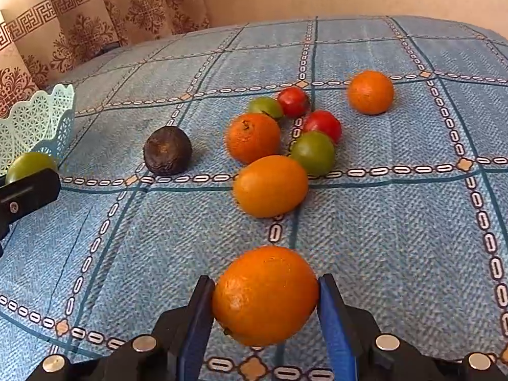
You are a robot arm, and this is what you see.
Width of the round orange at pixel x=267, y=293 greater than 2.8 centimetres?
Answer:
Yes
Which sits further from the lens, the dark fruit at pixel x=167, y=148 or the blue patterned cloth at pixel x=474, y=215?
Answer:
The dark fruit
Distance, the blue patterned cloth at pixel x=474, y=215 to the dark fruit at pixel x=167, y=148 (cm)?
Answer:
21.5 centimetres
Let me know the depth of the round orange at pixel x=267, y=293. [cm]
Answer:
10.3 centimetres
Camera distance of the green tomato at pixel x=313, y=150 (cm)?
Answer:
19.4 centimetres
